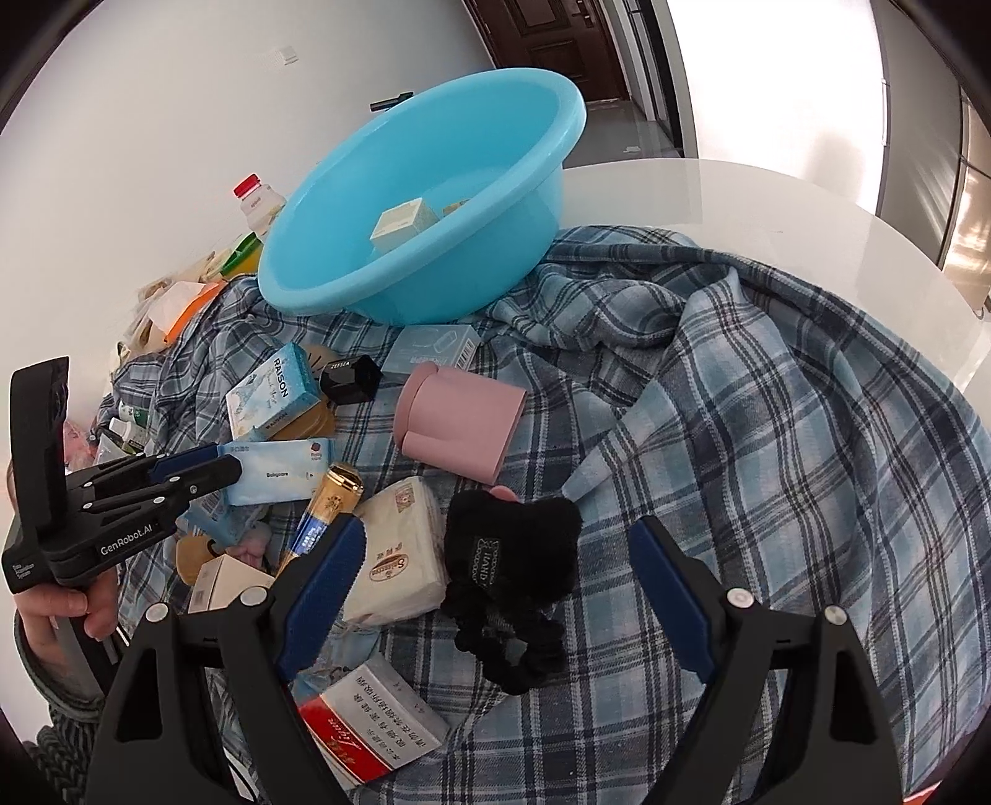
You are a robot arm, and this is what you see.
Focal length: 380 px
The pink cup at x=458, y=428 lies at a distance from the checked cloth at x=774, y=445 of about 17 centimetres.
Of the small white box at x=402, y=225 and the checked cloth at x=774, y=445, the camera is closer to the checked cloth.
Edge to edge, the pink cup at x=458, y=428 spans 7 centimetres.
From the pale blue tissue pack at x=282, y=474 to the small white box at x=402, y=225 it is 24 centimetres.
